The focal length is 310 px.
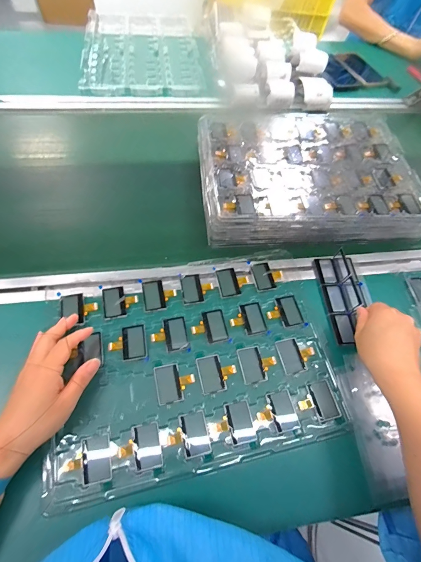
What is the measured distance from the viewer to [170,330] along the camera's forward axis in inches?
16.60

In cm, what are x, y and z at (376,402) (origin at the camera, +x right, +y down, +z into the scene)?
(21.1, 15.5, 39.4)

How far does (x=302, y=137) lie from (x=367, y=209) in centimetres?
18.9

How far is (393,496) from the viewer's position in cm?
35.2

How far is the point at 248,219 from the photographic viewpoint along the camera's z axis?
463 mm

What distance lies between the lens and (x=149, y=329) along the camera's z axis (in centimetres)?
42.1

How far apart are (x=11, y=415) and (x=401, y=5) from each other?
1.367m

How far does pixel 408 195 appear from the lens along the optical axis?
519 mm

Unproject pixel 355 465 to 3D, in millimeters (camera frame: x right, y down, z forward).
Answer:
(169, 214, 359)

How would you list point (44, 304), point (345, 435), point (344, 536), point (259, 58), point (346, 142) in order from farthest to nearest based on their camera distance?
point (344, 536) > point (259, 58) > point (346, 142) > point (44, 304) > point (345, 435)

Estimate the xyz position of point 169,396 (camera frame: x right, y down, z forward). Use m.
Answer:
(-0.051, 0.143, 0.382)

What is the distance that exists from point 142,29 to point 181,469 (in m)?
0.991

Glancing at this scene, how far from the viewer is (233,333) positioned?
42.7 cm

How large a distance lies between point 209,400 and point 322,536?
765 mm

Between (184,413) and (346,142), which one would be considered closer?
(184,413)

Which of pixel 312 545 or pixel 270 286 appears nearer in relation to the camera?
pixel 270 286

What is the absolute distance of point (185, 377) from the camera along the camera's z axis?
1.296ft

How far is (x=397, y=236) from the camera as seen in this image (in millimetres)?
519

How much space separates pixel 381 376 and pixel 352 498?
0.467 ft

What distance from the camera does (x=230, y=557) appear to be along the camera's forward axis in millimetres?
235

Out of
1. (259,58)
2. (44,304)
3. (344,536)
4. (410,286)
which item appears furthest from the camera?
(344,536)

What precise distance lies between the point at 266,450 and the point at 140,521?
15.7 cm

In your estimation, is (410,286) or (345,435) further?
(410,286)
